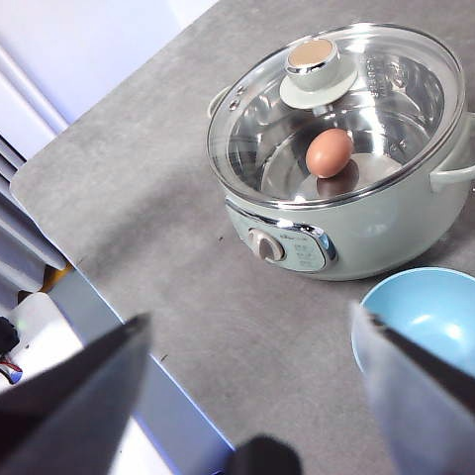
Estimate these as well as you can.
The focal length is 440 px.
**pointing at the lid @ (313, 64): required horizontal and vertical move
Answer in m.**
Right: 0.048 meters, then up: 0.071 meters.

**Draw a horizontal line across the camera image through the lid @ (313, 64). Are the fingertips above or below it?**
Below.

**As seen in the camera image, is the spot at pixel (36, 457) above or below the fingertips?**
Below.

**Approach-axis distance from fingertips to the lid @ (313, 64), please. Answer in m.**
0.281 meters.

